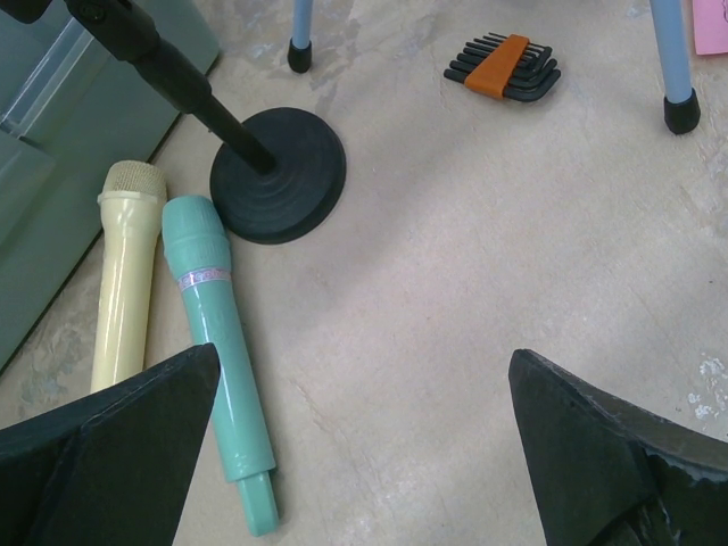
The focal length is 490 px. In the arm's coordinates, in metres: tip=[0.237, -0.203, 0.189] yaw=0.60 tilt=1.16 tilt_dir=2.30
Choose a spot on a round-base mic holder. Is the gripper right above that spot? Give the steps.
Round-base mic holder: pixel (272, 205)
Where the gripper would land: (452, 393)
Error right in the picture ≈ -0.125 m
Error up in the picture ≈ 0.135 m
Picture right, in the arm's axes = (cos(yaw), sin(yaw)) = (cos(0.60), sin(0.60)) = (0.825, 0.565)
Picture up, in the arm's axes = (-sin(yaw), cos(yaw)) = (-0.565, 0.825)
Move = error right × picture right + error up × picture up = -0.125 × (0.825, 0.565) + 0.135 × (-0.565, 0.825) = (-0.179, 0.041) m
Target = tip + move = (0.237, -0.203) + (-0.179, 0.041) = (0.058, -0.162) m
Distance to move = √((-0.179)² + 0.041²) = 0.184 m
Lined up (within 0.02 m)? 0.184 ≥ 0.02, so no
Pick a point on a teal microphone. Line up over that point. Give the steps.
Teal microphone: pixel (195, 239)
Where the gripper would land: (452, 393)
Error right in the picture ≈ -0.171 m
Error up in the picture ≈ 0.104 m
Picture right, in the arm's axes = (cos(yaw), sin(yaw)) = (cos(0.60), sin(0.60)) = (0.825, 0.565)
Picture up, in the arm's axes = (-sin(yaw), cos(yaw)) = (-0.565, 0.825)
Move = error right × picture right + error up × picture up = -0.171 × (0.825, 0.565) + 0.104 × (-0.565, 0.825) = (-0.200, -0.011) m
Target = tip + move = (0.237, -0.203) + (-0.200, -0.011) = (0.037, -0.214) m
Distance to move = √((-0.200)² + (-0.011)²) = 0.200 m
Already lined up (within 0.02 m)? 0.200 ≥ 0.02, so no
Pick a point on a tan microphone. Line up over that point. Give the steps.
Tan microphone: pixel (131, 199)
Where the gripper would land: (452, 393)
Error right in the picture ≈ -0.226 m
Error up in the picture ≈ 0.139 m
Picture right, in the arm's axes = (cos(yaw), sin(yaw)) = (cos(0.60), sin(0.60)) = (0.825, 0.565)
Picture up, in the arm's axes = (-sin(yaw), cos(yaw)) = (-0.565, 0.825)
Move = error right × picture right + error up × picture up = -0.226 × (0.825, 0.565) + 0.139 × (-0.565, 0.825) = (-0.265, -0.013) m
Target = tip + move = (0.237, -0.203) + (-0.265, -0.013) = (-0.028, -0.216) m
Distance to move = √((-0.265)² + (-0.013)²) = 0.265 m
Already lined up (within 0.02 m)? 0.265 ≥ 0.02, so no
